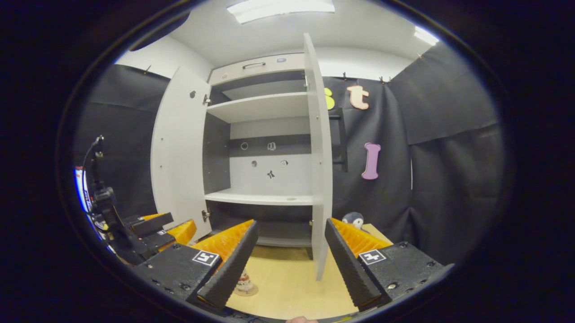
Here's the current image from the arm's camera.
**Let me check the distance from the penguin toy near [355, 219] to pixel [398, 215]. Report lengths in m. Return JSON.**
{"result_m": 0.670}

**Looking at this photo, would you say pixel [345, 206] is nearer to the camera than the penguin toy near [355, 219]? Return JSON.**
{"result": false}

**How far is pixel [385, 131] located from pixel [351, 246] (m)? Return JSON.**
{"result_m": 1.102}

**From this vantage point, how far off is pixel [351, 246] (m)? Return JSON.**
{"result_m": 0.089}

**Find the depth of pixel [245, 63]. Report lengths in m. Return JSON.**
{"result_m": 0.502}

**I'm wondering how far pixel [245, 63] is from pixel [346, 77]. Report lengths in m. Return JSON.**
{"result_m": 0.889}

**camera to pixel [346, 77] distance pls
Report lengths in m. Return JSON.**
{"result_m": 0.947}

